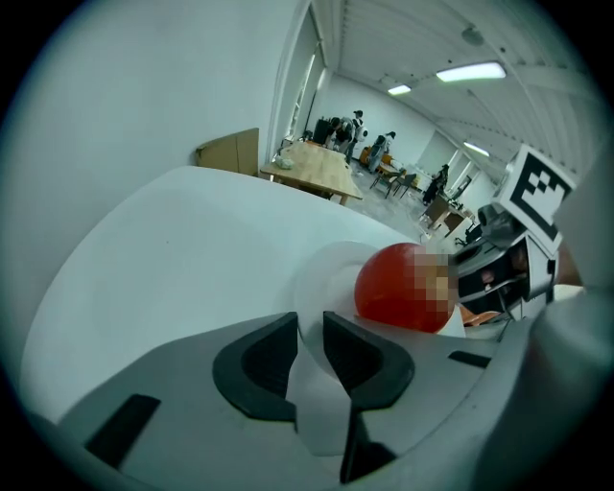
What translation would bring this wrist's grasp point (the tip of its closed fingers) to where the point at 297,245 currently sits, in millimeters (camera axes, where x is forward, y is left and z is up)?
(57, 21, 53)

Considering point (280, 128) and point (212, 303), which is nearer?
point (212, 303)

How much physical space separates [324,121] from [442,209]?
376.9 cm

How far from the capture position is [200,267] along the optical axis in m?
0.119

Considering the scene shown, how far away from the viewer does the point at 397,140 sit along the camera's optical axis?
11.291ft

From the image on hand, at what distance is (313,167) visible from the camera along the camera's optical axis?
1216 mm

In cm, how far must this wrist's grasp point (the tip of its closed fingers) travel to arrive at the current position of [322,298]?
1.6

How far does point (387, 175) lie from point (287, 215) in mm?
4205

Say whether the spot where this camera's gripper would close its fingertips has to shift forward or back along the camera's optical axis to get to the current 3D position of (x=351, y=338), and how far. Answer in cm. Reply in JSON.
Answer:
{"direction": "back", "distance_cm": 4.1}

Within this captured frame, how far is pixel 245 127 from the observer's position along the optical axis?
26.18 inches

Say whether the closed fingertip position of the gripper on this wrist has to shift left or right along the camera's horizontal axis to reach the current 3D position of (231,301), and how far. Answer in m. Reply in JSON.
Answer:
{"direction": "left", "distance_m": 0.073}

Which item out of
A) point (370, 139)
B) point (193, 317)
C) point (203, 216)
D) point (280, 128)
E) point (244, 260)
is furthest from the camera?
point (370, 139)

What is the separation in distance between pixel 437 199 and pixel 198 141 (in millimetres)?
4205

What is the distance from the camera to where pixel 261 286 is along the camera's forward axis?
12.5 cm

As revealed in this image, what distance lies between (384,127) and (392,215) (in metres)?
2.944

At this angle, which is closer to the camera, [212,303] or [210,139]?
[212,303]

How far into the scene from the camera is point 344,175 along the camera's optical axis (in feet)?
4.293

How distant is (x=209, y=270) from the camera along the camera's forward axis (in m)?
0.119

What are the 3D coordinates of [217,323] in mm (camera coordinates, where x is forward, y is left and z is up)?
(94, 72, -62)

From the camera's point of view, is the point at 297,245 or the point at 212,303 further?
the point at 297,245

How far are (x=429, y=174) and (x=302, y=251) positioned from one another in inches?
227.71

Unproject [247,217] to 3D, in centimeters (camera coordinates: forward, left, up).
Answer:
(17.6, 7.9, 3.5)

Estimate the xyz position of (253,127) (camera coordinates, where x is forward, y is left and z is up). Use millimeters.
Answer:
(756, 362, 770)

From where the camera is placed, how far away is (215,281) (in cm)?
11.5

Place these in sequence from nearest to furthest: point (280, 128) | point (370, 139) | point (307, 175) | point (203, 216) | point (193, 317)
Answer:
1. point (193, 317)
2. point (203, 216)
3. point (307, 175)
4. point (280, 128)
5. point (370, 139)

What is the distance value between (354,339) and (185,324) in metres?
0.123

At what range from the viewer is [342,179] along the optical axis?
1.197 metres
